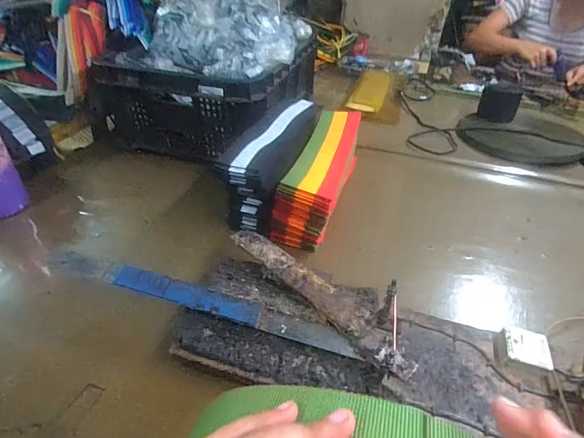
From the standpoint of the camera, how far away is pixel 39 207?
0.740m

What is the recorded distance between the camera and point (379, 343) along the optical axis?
38.6cm

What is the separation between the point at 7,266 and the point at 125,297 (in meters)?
0.413

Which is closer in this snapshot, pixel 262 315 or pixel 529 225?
pixel 262 315

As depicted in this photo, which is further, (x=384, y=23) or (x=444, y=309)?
(x=384, y=23)

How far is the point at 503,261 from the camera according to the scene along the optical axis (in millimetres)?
602

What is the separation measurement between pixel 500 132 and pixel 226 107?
26.91 inches

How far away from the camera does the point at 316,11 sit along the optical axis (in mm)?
2020

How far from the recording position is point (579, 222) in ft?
2.272

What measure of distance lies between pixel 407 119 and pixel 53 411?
0.980 m

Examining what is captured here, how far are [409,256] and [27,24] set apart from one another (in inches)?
37.44

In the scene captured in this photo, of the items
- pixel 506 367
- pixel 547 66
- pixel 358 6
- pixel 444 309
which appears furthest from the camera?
pixel 358 6

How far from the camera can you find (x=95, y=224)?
66.5cm

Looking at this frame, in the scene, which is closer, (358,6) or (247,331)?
(247,331)

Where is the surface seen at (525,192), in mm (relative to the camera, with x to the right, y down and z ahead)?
(492, -55, 760)

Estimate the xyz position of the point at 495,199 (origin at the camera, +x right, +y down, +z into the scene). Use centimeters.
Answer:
(41.8, -4.1, 74.1)

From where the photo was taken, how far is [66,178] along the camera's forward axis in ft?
2.606

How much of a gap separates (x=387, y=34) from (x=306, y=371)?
1.630m

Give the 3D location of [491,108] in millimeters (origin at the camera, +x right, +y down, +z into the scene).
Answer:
(557, -308, 1005)

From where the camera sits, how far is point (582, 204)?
0.743 metres

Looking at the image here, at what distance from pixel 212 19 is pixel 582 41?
160.1 cm

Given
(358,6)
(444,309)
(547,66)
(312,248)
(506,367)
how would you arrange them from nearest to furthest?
(506,367)
(444,309)
(312,248)
(547,66)
(358,6)

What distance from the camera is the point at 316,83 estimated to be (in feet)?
4.405
